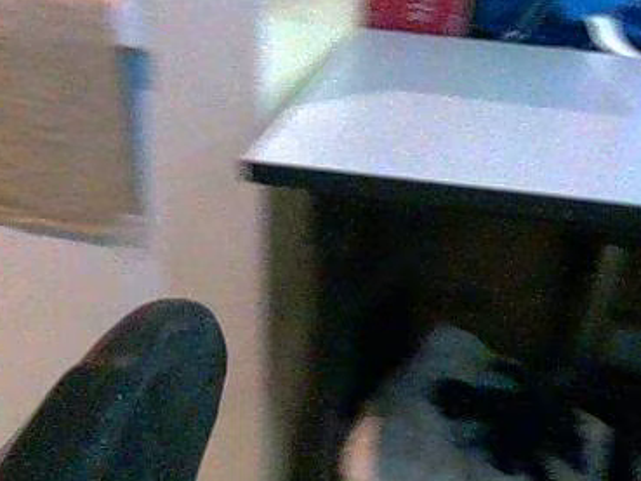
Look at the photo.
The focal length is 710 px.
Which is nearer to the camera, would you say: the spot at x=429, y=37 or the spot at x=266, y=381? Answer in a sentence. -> Of the two, the spot at x=429, y=37 and the spot at x=266, y=381, the one nearest the camera is the spot at x=266, y=381.
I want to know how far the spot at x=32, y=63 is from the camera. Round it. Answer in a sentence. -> The distance from the camera to the spot at x=32, y=63 is 25 inches.
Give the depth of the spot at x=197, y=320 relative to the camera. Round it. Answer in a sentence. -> From the viewpoint of this photo, the spot at x=197, y=320 is 4 inches away.
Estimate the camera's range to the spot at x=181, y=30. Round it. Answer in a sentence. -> Looking through the camera, the spot at x=181, y=30 is about 24 inches away.
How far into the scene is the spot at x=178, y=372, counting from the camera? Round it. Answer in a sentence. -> In camera coordinates, the spot at x=178, y=372 has a depth of 3 inches.
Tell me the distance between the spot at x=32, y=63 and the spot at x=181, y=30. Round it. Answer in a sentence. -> The Euclidean distance from the spot at x=32, y=63 to the spot at x=181, y=30 measures 5 inches.
